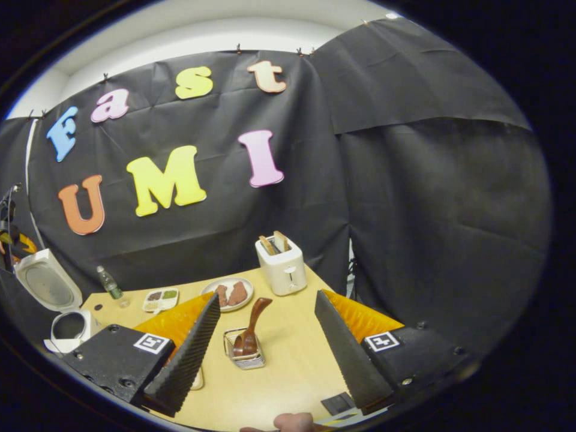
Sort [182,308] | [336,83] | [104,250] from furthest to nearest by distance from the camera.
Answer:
[336,83] > [104,250] > [182,308]

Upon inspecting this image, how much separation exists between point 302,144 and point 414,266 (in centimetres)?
87.9

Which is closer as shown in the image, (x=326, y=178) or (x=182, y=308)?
(x=182, y=308)

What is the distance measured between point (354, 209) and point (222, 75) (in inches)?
44.75

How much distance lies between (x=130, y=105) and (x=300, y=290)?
50.76 inches

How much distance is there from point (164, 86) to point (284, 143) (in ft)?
2.551

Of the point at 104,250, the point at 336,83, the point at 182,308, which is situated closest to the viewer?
the point at 182,308

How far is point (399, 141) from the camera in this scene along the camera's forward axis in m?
0.661

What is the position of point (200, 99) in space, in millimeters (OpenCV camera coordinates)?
(-418, -688, 744)

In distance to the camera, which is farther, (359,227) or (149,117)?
(359,227)

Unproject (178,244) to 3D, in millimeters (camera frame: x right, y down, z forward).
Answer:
(-510, 152, 797)

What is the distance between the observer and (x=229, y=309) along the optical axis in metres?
0.546

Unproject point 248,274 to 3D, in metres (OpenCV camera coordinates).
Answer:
(-0.163, 0.285, 0.783)

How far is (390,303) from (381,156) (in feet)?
2.806

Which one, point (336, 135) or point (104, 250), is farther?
point (336, 135)

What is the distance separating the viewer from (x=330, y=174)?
1.024 m

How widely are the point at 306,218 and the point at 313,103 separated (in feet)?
2.474

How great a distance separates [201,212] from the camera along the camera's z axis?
832 millimetres

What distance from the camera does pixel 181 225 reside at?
801 millimetres

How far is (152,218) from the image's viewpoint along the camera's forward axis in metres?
0.744

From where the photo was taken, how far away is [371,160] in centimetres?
84.4

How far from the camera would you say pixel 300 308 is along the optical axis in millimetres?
547

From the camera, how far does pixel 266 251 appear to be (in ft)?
2.138
